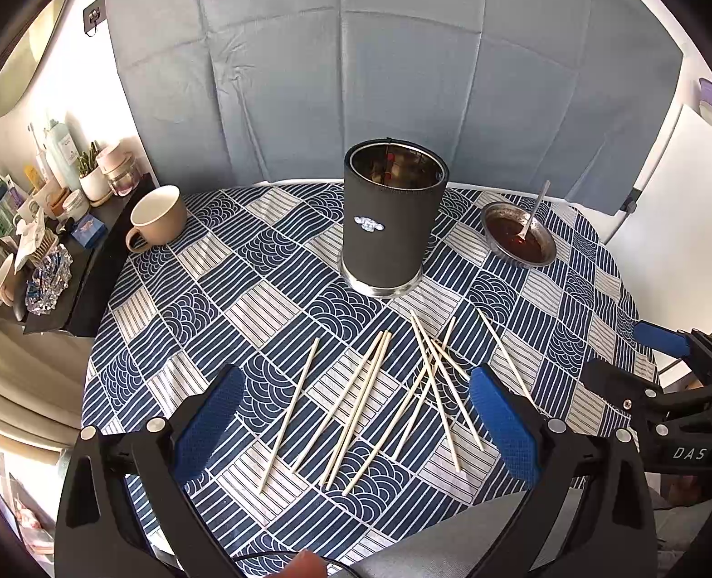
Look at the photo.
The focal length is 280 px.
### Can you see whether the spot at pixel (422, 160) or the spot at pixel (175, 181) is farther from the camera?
the spot at pixel (175, 181)

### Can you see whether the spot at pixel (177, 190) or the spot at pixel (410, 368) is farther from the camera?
the spot at pixel (177, 190)

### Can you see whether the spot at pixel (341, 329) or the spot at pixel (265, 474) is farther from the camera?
the spot at pixel (341, 329)

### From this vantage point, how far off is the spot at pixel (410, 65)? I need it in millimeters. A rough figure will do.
299 mm

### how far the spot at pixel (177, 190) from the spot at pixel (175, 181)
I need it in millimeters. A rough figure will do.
100 mm

